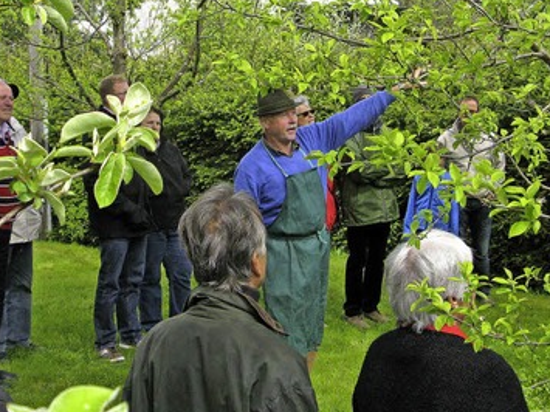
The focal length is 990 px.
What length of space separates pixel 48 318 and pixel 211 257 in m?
6.35

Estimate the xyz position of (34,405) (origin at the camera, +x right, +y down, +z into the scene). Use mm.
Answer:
(-1483, 1233, 6200)

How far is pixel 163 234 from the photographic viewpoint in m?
7.88

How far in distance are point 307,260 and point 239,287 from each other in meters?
2.62

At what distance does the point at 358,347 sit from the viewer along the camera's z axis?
7.77m

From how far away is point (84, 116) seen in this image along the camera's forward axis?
1.68 metres

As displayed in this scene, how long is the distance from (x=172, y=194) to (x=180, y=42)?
3984 mm

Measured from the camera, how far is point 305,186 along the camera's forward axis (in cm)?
558

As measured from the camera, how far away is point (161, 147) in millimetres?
7764

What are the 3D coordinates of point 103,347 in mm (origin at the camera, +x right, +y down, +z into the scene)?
(-1296, 1072, 7547)

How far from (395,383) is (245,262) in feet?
1.93

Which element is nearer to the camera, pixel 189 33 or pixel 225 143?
pixel 189 33

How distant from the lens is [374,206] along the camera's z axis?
338 inches

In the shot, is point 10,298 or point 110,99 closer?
point 110,99

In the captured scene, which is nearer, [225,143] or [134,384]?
[134,384]

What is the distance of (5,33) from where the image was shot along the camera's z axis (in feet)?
35.4

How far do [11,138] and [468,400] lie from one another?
180 inches

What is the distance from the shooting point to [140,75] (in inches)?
412

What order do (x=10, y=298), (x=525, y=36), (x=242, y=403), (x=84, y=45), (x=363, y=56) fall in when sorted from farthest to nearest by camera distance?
(x=84, y=45)
(x=10, y=298)
(x=363, y=56)
(x=525, y=36)
(x=242, y=403)

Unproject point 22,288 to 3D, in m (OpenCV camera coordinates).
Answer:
(-1.90, 0.63, 7.59)

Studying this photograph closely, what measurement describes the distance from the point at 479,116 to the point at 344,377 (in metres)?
3.23

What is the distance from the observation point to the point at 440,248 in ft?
10.3

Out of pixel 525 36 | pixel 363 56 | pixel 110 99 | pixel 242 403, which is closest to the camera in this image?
pixel 110 99
